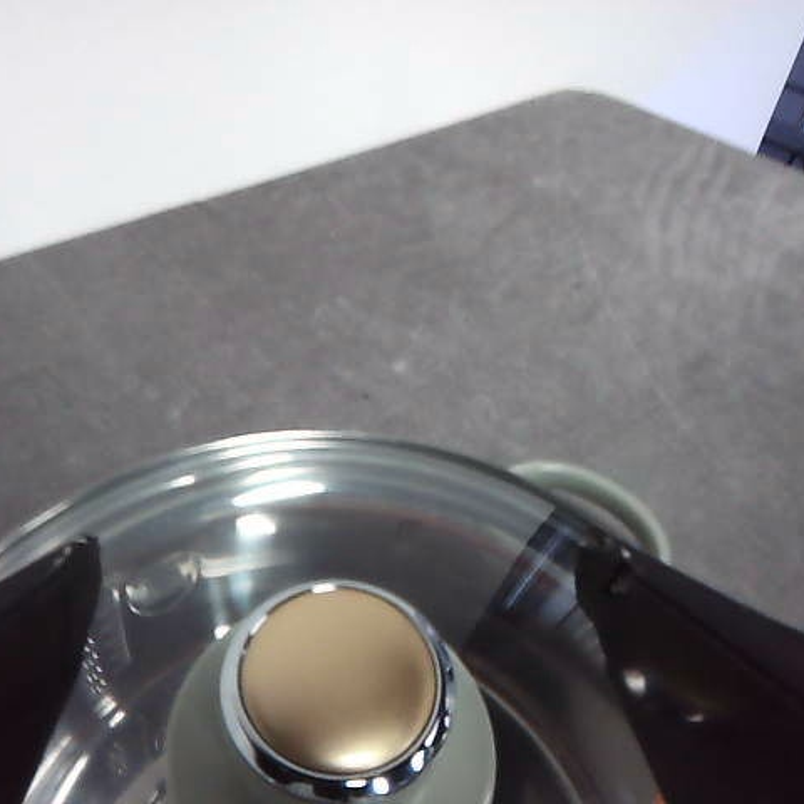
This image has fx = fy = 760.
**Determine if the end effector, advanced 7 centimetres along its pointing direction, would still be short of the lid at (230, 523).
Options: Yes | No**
Yes

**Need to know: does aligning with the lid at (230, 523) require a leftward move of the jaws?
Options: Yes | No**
Yes

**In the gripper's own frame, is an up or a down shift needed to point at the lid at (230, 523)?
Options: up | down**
down

